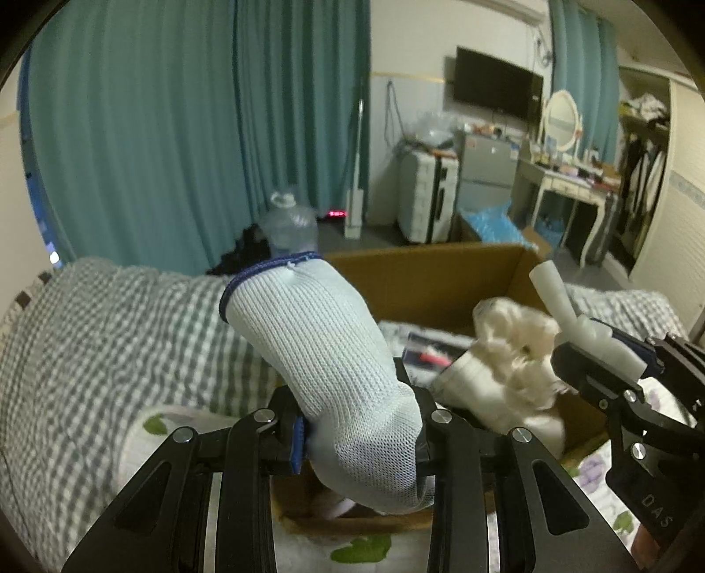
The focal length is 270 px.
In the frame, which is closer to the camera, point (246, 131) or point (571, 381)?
point (571, 381)

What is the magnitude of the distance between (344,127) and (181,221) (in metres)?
1.241

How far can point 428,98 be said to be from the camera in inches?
55.56

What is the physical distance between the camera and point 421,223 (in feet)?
5.182

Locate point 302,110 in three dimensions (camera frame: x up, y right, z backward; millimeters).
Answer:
(1277, -330, -1541)

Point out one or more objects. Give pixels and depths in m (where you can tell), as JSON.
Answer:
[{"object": "pale knit sock", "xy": [326, 353], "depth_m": 0.080}, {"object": "open cardboard box", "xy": [423, 273], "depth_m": 0.225}, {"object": "grey checked blanket", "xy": [88, 344]}]

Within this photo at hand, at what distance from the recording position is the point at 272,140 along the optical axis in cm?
165.3

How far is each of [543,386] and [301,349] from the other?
0.155 metres

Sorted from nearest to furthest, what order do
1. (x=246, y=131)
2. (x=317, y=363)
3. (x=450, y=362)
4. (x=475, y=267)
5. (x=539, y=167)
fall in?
(x=317, y=363) → (x=450, y=362) → (x=475, y=267) → (x=539, y=167) → (x=246, y=131)

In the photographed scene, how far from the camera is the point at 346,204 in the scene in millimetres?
1827

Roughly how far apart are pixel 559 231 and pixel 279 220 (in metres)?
1.948

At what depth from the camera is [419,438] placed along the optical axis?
0.229 feet

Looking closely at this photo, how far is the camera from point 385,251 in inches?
8.32

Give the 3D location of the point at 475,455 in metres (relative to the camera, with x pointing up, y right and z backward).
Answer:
(-0.042, 0.033, -0.058)

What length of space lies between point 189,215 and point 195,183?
0.602ft

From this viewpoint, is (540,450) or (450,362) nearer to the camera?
(540,450)

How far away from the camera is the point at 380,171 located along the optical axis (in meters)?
1.772

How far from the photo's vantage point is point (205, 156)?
47.34 inches
